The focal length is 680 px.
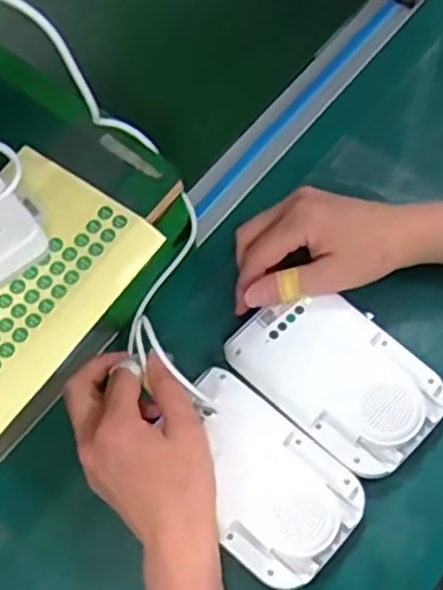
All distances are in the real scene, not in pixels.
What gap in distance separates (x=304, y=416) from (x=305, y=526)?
0.079 meters

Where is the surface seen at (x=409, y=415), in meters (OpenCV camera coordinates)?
(0.131, 0.084, 0.461)

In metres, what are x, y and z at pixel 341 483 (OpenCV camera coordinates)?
(0.082, 0.129, 0.453)

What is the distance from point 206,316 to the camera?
538 mm

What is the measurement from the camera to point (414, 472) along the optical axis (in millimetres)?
463

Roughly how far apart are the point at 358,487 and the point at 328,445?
0.036 m

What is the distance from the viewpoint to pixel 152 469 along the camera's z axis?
0.421 meters

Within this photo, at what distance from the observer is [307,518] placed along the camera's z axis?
0.441 metres

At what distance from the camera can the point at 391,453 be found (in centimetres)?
45.5

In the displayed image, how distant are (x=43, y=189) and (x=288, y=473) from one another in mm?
248

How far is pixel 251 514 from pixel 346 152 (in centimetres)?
30.7

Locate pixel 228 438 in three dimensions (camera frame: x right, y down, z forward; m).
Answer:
(0.005, 0.100, 0.469)

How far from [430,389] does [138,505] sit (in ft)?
0.719

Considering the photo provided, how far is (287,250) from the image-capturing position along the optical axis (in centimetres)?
50.3

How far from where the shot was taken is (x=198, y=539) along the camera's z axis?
1.360 feet

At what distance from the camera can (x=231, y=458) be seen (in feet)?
1.519

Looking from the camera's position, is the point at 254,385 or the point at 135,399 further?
the point at 254,385

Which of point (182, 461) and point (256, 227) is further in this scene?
point (256, 227)

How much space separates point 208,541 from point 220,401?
0.103m

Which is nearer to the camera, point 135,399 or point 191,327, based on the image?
point 135,399

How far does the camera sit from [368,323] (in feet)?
1.651
